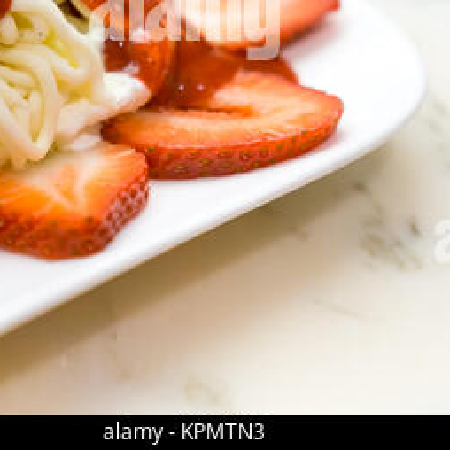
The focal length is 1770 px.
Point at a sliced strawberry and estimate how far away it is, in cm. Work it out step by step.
Pixel: (231, 128)
Endpoints: (107, 139), (342, 108)
Size in pixels = √((342 - 107)² + (139 - 108)²) = 237 px
Real size ≈ 4.0 cm
Distance from the camera = focal length · real size / size in pixels = 1770 · 4.0 / 237 = 29.9 cm
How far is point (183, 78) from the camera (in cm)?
31.8
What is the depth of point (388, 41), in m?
0.327
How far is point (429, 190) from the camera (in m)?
0.314
